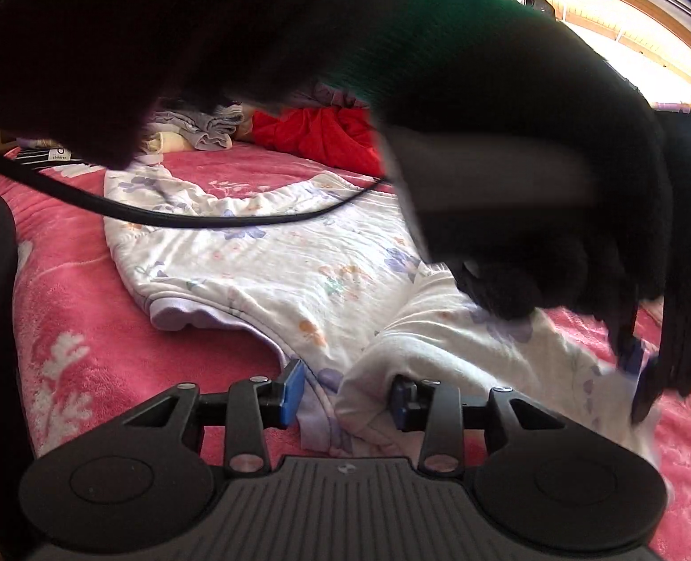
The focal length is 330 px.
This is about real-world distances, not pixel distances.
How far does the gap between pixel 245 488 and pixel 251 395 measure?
1.51 inches

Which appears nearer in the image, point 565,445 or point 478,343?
point 565,445

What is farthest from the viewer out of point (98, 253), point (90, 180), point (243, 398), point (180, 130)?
point (180, 130)

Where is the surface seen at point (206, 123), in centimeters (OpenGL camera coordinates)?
(-25.8, 29.5, -53.3)

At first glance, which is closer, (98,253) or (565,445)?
(565,445)

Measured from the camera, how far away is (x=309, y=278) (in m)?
0.22

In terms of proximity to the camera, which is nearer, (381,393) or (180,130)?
(381,393)

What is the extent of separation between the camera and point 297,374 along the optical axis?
11.5 cm

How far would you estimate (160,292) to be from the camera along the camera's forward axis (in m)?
0.18

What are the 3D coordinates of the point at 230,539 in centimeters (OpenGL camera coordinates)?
(-1.7, -3.8, -3.6)

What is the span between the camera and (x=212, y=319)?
173 millimetres

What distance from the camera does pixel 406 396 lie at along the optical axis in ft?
0.31

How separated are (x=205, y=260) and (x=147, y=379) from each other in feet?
0.35

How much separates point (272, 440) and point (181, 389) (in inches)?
2.52

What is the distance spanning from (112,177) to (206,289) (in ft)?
0.93

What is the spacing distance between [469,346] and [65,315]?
228 mm

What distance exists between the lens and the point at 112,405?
11.7 cm

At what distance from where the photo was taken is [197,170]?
0.46 m

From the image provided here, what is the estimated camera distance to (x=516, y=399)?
0.255ft

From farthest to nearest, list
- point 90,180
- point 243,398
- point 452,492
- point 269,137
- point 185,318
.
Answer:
point 269,137
point 90,180
point 185,318
point 243,398
point 452,492

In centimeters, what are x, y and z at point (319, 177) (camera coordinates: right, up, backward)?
(-3.7, 14.6, -45.6)

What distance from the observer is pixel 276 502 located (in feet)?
0.15

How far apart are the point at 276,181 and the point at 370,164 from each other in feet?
0.83
